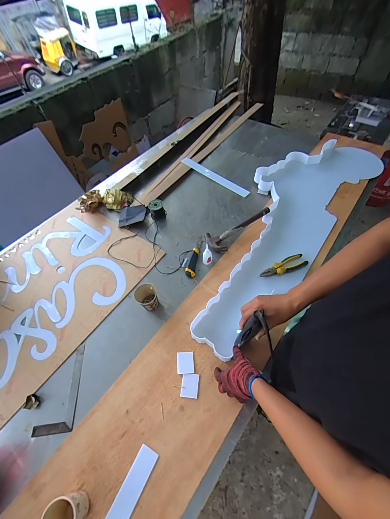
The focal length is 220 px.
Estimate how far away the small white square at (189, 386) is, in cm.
66.3
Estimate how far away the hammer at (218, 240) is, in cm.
95.0
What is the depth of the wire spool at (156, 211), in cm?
106.2
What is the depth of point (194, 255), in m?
0.920
